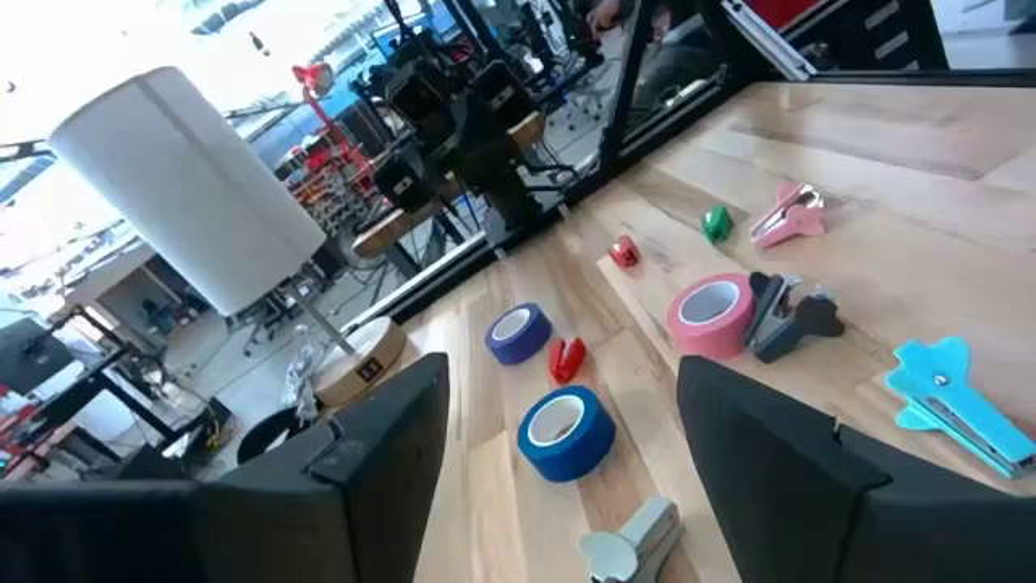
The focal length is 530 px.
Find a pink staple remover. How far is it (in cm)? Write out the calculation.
Location: (793, 219)
Opposite edges: (759, 220), (822, 204)
Span in pixels = √((822 - 759)² + (220 - 204)²) = 65 px
Physical span ≈ 4.5 cm
Depth = focal length × physical span / span in pixels = 530 × 4.5 / 65 = 36.7 cm
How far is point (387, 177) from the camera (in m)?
0.569
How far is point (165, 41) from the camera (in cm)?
393.1
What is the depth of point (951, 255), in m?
0.296
